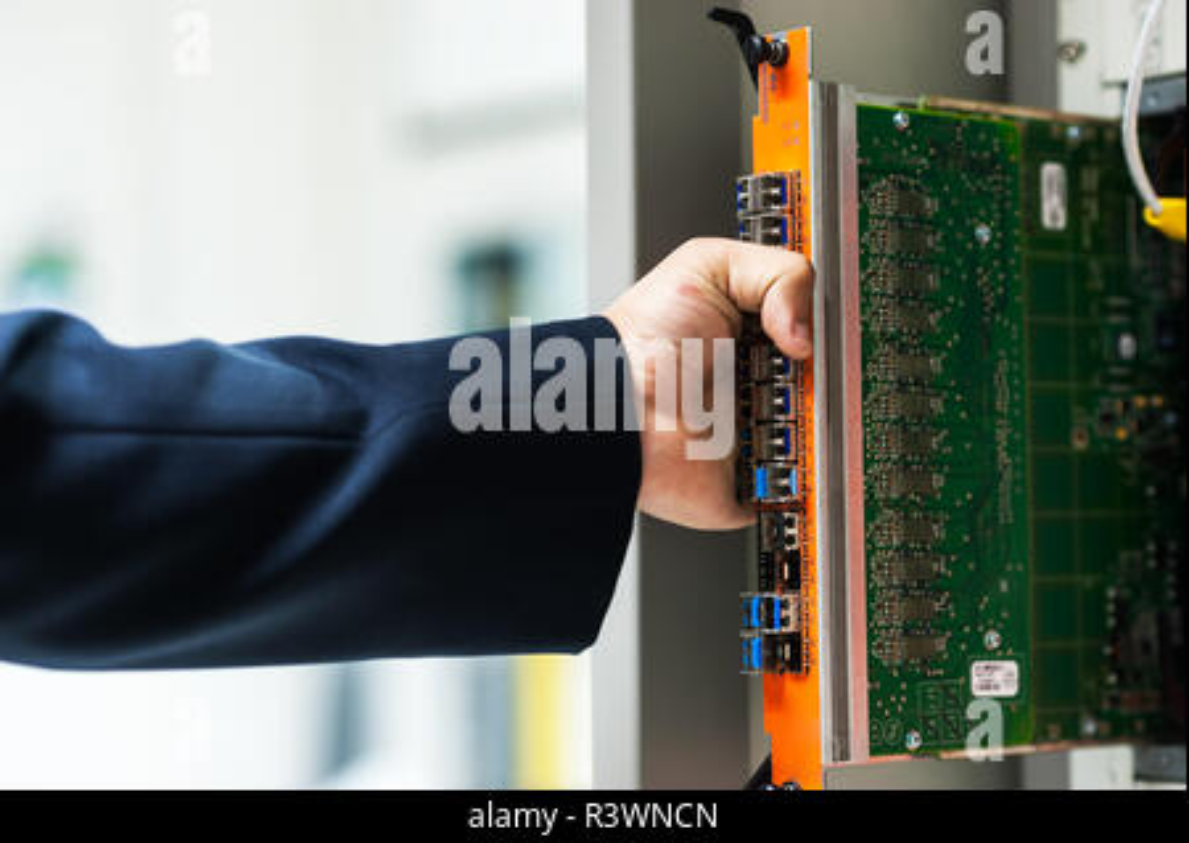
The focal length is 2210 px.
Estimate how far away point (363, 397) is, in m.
0.72
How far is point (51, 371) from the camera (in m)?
0.69
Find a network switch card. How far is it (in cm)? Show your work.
Position in the image: (957, 432)
Opposite edges: (936, 104), (984, 743)
Apparent size = sqrt((984 - 936)^2 + (743 - 104)^2) = 641 px
Physical size ≈ 23.5 cm
Depth = focal length * physical size / apparent size = 2210 * 23.5 / 641 = 81.0 cm
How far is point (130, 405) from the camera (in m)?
0.69
